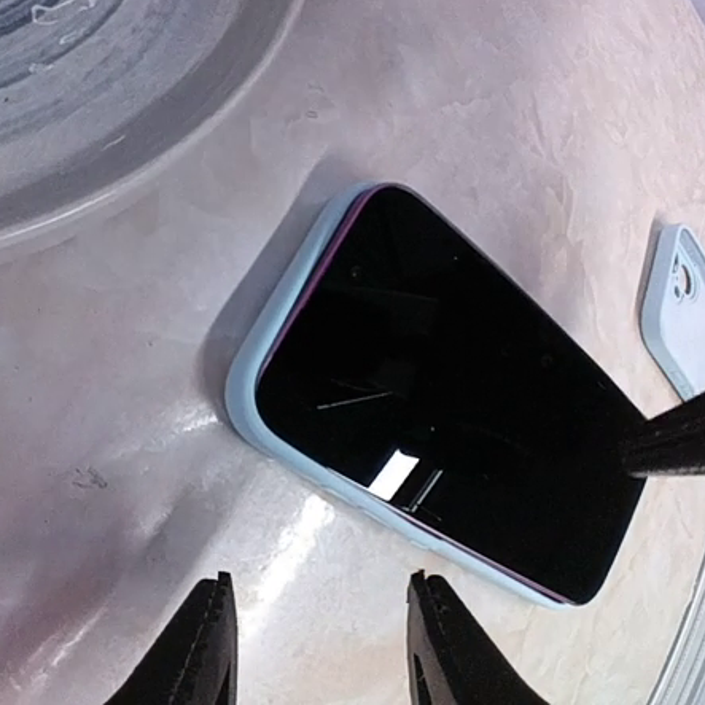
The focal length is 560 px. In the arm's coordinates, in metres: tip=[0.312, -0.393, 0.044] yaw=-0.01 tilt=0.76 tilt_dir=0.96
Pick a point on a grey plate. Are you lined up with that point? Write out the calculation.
Grey plate: at (42, 101)
Going straight down, the gripper lands at: (248, 559)
Error right in the picture ≈ -0.053 m
Error up in the picture ≈ 0.099 m
Picture right, in the arm's axes = (cos(yaw), sin(yaw)) = (cos(-0.01), sin(-0.01)) = (1.000, -0.010)
Picture up, in the arm's axes = (-sin(yaw), cos(yaw)) = (0.010, 1.000)
Move = error right × picture right + error up × picture up = -0.053 × (1.000, -0.010) + 0.099 × (0.010, 1.000) = (-0.052, 0.100) m
Goal = tip + move = (0.312, -0.393) + (-0.052, 0.100) = (0.260, -0.293) m
Length of the move = √((-0.052)² + 0.100²) = 0.113 m
Lined up (within 0.02 m)? 0.113 ≥ 0.02, so no
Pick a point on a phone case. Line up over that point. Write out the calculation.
Phone case: at (242, 403)
Going straight down, the gripper lands at: (248, 559)
Error right in the picture ≈ -0.005 m
Error up in the picture ≈ 0.038 m
Picture right, in the arm's axes = (cos(yaw), sin(yaw)) = (cos(-0.01), sin(-0.01)) = (1.000, -0.010)
Picture up, in the arm's axes = (-sin(yaw), cos(yaw)) = (0.010, 1.000)
Move = error right × picture right + error up × picture up = -0.005 × (1.000, -0.010) + 0.038 × (0.010, 1.000) = (-0.005, 0.038) m
Goal = tip + move = (0.312, -0.393) + (-0.005, 0.038) = (0.307, -0.355) m
Length of the move = √((-0.005)² + 0.038²) = 0.038 m
Lined up to begin with (within 0.02 m)? 0.038 ≥ 0.02, so no
